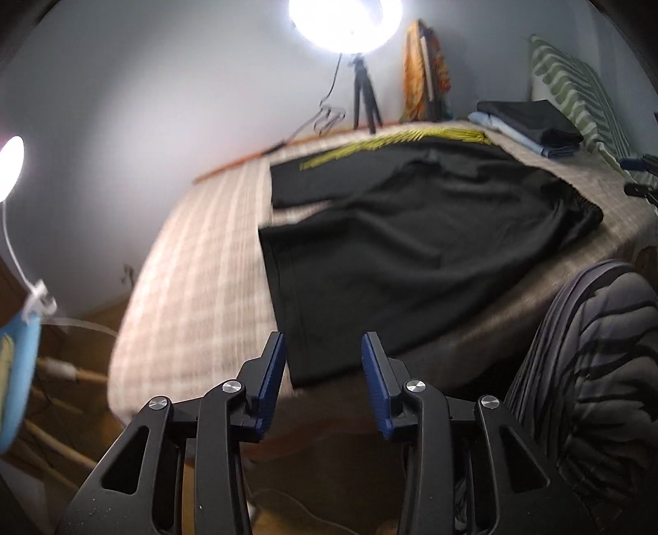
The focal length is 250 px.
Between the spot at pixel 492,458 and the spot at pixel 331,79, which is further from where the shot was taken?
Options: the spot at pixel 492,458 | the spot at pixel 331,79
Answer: the spot at pixel 331,79
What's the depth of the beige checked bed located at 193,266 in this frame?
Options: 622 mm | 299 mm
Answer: 299 mm
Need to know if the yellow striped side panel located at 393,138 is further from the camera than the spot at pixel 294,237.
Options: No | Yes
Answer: Yes
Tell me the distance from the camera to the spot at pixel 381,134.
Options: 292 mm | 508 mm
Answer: 508 mm
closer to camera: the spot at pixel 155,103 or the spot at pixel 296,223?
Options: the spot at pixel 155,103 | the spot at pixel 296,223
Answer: the spot at pixel 296,223
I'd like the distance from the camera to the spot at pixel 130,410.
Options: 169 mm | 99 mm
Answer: 169 mm
